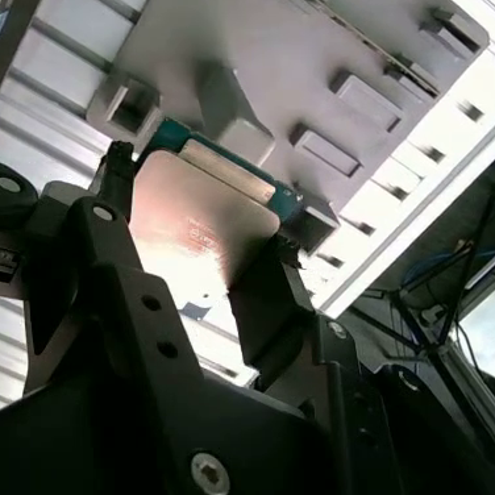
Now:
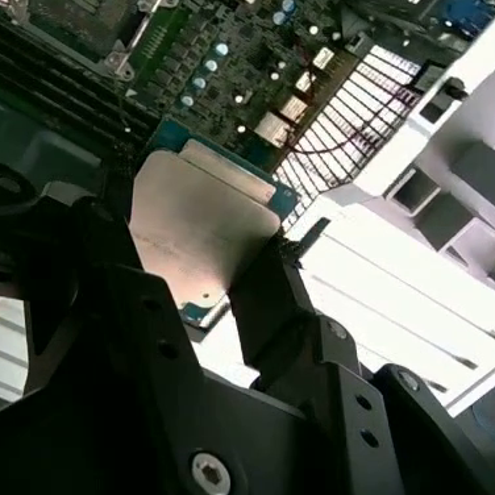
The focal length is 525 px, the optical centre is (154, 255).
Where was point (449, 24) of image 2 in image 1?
out of view
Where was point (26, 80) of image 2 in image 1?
out of view
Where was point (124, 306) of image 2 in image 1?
on the gripper
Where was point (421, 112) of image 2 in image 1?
out of view
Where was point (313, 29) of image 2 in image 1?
out of view
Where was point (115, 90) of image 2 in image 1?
out of view
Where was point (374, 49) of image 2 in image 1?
out of view
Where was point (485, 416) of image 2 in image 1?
hidden
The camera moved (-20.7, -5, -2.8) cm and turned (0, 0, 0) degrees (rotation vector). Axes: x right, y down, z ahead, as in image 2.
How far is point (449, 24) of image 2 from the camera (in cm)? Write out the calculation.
Same point in image 1: out of view, so can't triangulate
Depth by eye ~ 23.8 cm
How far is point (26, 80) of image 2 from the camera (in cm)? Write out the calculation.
Same point in image 1: out of view, so can't triangulate
Depth by eye ~ 36.1 cm
